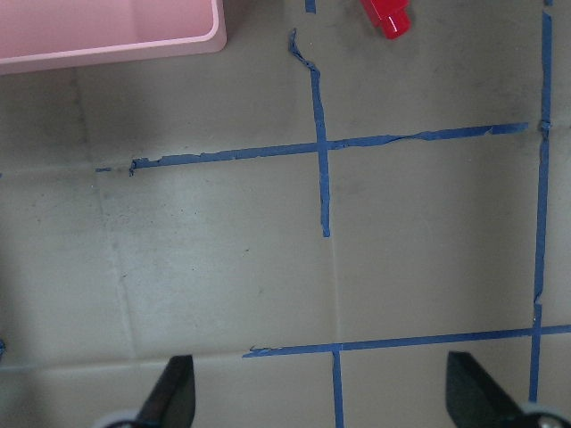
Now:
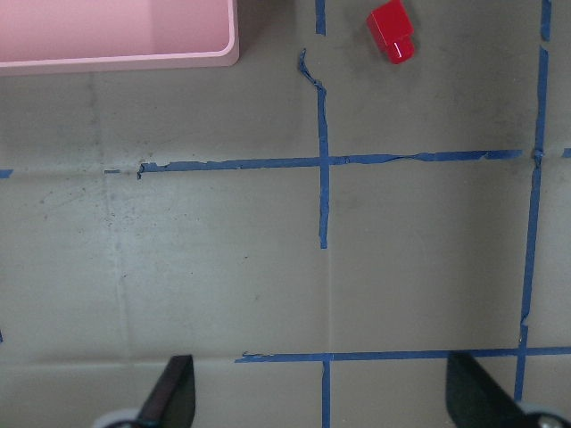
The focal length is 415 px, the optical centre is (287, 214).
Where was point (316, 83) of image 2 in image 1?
[309, 64]
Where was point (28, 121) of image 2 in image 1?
[13, 123]
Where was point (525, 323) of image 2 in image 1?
[538, 301]
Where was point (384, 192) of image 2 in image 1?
[386, 174]
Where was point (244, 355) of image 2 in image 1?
[251, 349]
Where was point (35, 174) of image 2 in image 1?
[24, 177]
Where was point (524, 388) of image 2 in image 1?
[540, 368]
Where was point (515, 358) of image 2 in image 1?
[529, 338]
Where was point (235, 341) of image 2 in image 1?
[241, 336]
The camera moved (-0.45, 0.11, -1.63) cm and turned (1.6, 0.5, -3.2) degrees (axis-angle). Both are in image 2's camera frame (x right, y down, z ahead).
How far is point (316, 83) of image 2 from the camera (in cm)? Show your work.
In image 1: (309, 64)
Lens distortion: small
With the camera's turn undone = (309, 64) rotated by (-1.6, -0.5, 3.2) degrees = (313, 78)
Parallax in y = 78 − 83 = -5 px, too small to triangulate
Estimated depth ≈ 45.1 cm
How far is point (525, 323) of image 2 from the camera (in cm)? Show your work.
In image 1: (538, 301)
Lens distortion: small
With the camera's turn undone = (538, 301) rotated by (-1.6, -0.5, 3.2) degrees = (529, 327)
Parallax in x = 529 − 525 = 4 px, too small to triangulate
Estimated depth ≈ 49.9 cm
